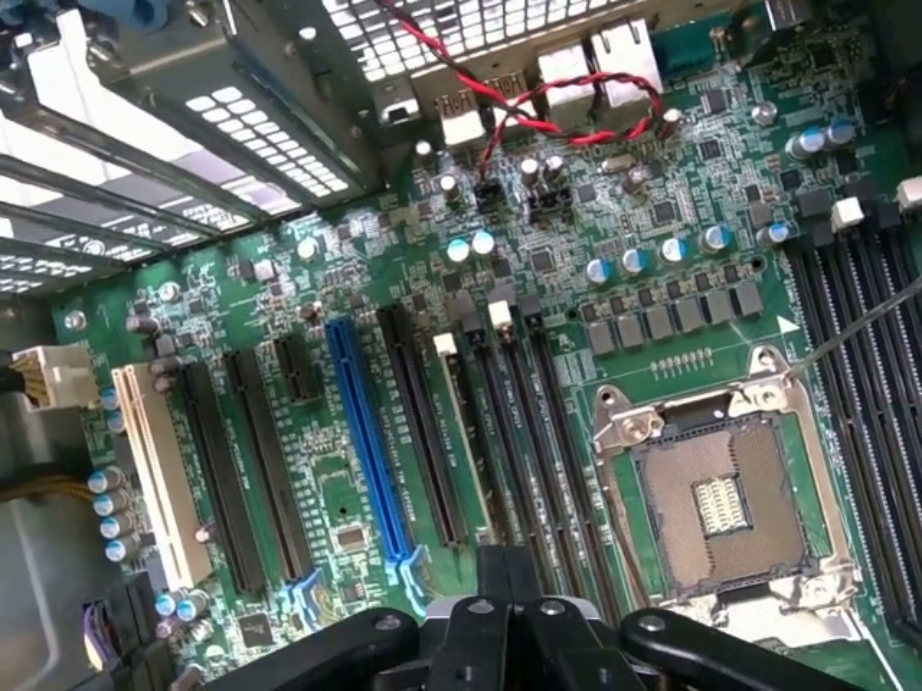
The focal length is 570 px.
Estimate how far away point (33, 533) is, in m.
0.202
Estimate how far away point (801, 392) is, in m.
0.197
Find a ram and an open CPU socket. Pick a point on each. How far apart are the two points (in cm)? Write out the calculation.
Ram: pixel (464, 434), depth ≈ 20.2 cm
Open CPU socket: pixel (713, 497), depth ≈ 20.2 cm
Offset across the image ≈ 9.2 cm
Depth offset = 20.2 − 20.2 = 0.0 cm
Distance = √(offset across the image² + depth offset²) = √(9.2² + 0.0²) = 9.2 cm
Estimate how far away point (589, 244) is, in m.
0.205
